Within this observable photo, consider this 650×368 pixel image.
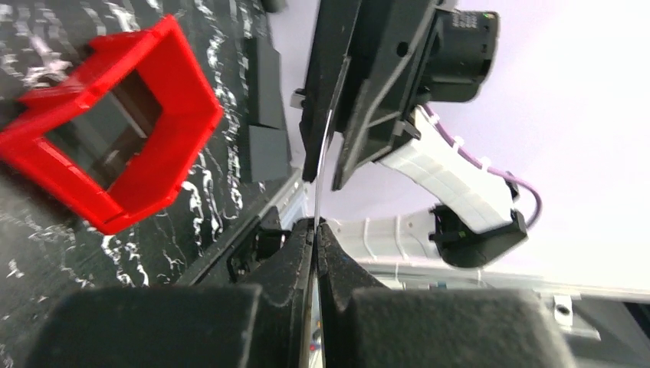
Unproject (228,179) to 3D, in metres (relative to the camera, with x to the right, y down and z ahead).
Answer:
(-0.152, -0.012, 0.558)

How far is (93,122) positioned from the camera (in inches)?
12.41

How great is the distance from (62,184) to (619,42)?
83.7 centimetres

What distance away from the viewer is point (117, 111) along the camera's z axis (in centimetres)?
34.1

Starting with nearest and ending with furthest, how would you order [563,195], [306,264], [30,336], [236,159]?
1. [306,264]
2. [30,336]
3. [236,159]
4. [563,195]

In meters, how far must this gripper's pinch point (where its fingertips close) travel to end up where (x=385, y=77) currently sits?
0.08

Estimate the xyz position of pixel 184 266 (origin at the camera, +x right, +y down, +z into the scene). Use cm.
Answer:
(-18.4, 10.8, 45.2)

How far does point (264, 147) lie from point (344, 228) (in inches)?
8.62

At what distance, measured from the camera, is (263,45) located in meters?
0.63

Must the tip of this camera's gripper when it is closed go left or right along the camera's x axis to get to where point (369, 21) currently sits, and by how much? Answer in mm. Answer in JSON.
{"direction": "right", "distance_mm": 29}

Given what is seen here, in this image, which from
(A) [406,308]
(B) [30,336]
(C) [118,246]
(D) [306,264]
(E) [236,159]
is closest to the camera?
(A) [406,308]

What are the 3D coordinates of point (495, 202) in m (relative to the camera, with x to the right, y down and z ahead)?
(0.205, 0.018, 0.383)

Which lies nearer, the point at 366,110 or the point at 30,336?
the point at 366,110

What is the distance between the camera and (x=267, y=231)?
0.65 m

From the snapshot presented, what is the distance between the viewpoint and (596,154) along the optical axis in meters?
0.66

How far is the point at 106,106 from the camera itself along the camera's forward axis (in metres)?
0.33

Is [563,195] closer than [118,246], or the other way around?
[118,246]

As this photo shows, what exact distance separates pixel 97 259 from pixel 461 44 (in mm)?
386

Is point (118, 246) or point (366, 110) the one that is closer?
point (366, 110)

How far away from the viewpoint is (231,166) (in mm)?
565

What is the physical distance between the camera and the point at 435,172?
1.177 feet

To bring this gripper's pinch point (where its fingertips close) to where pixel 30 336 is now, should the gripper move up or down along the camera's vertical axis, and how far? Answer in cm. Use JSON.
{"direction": "down", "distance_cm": 10.7}

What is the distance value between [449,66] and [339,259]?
22.8 centimetres

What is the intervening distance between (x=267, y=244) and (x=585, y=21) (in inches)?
27.37

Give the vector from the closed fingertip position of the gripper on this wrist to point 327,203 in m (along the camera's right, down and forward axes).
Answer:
(0.026, 0.026, 0.748)

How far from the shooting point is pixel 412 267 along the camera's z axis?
0.80 m

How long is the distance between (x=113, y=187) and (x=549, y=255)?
889 millimetres
